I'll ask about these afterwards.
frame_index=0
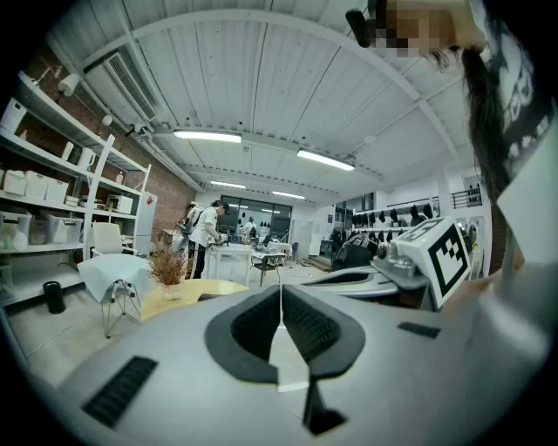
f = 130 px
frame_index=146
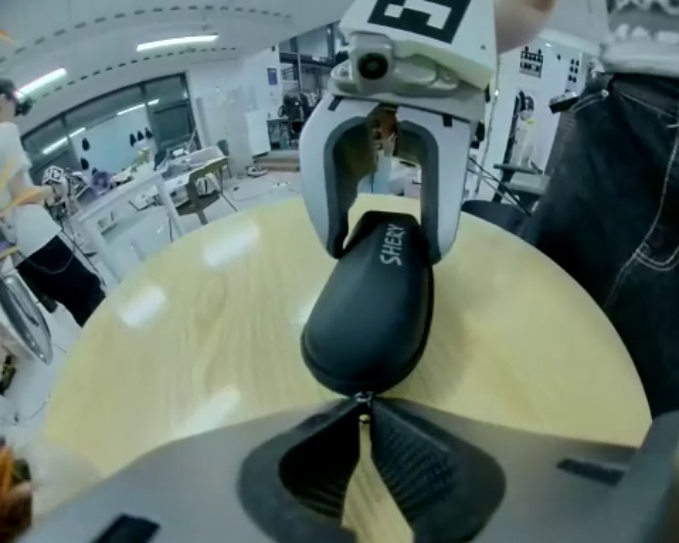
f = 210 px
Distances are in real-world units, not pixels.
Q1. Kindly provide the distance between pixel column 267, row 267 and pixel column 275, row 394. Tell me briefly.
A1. That's roughly 14cm.

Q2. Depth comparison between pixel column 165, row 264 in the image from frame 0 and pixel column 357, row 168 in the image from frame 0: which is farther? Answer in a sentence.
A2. It would be pixel column 357, row 168 in the image from frame 0.

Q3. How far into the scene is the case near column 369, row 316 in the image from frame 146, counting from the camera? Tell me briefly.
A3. 9cm.

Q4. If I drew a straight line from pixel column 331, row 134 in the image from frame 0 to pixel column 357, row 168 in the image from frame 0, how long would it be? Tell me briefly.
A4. Somewhere around 117cm.

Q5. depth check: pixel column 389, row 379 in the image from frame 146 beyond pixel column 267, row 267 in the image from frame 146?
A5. no

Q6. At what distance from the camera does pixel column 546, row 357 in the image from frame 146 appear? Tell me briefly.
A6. I'd estimate 11cm.

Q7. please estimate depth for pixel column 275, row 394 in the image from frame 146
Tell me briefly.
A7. It's 12cm away.

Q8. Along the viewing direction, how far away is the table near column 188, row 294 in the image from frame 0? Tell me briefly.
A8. I'd estimate 54cm.

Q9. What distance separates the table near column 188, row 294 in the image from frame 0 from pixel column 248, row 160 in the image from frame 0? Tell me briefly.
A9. Around 333cm.

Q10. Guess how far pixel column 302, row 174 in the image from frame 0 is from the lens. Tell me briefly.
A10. 365cm.

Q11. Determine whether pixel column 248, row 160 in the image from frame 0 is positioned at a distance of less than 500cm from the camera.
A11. yes

